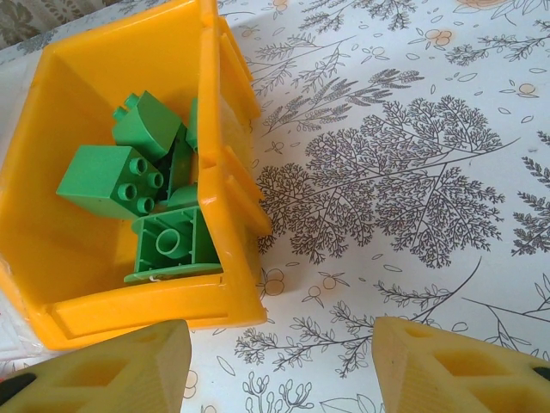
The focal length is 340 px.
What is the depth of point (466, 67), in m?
0.209
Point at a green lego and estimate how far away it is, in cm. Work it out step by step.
Pixel: (109, 181)
Edge pixels: (72, 160), (153, 200)
Span in pixels = sqrt((153 - 72)^2 + (200 - 160)^2) = 90 px
Physical span ≈ 5.0 cm
Depth = focal length * physical span / span in pixels = 340 * 5.0 / 90 = 18.9 cm
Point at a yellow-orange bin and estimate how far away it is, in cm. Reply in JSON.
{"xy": [70, 257], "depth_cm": 18.6}
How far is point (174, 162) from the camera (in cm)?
21.1
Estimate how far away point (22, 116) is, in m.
0.186
